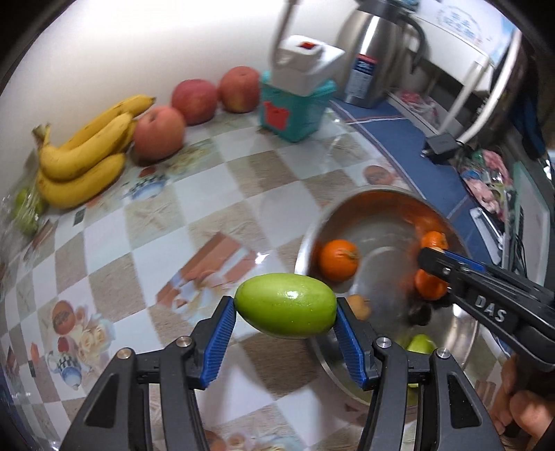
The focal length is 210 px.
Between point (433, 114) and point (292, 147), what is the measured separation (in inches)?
18.66

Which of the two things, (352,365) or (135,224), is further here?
(135,224)

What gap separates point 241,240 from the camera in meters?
0.200

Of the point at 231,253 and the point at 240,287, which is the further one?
the point at 231,253

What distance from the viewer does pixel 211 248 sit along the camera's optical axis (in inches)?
7.61

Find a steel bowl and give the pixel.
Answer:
(467, 333)

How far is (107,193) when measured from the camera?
8.00 inches

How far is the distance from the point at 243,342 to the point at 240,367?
0.023 metres

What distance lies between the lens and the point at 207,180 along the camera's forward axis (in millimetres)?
223

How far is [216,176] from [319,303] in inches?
7.48

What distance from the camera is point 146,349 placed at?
0.483 ft

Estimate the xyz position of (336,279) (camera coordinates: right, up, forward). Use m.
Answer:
(0.048, -0.031, 0.179)

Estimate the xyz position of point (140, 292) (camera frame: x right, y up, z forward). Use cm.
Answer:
(-13.3, -4.5, 16.6)

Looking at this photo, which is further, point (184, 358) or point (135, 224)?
point (135, 224)

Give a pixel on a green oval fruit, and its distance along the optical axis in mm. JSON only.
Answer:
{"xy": [285, 304], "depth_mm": 98}

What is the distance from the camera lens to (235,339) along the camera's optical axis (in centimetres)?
16.4

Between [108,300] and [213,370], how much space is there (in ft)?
0.559

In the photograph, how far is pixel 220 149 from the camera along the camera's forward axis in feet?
0.810

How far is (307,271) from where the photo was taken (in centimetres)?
16.4
